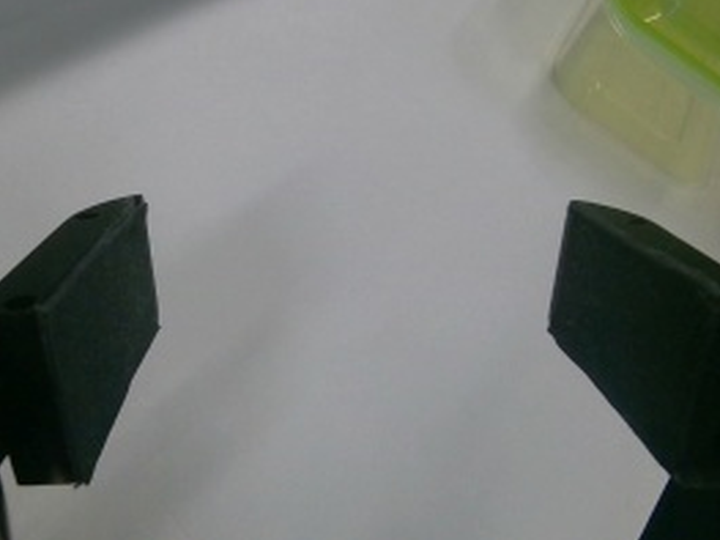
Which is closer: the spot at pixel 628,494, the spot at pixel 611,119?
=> The spot at pixel 628,494.
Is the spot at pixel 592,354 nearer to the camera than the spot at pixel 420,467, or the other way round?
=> The spot at pixel 592,354.
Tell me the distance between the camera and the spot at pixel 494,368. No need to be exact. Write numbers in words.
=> Eight inches.
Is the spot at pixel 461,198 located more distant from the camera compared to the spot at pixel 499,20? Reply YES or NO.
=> NO.
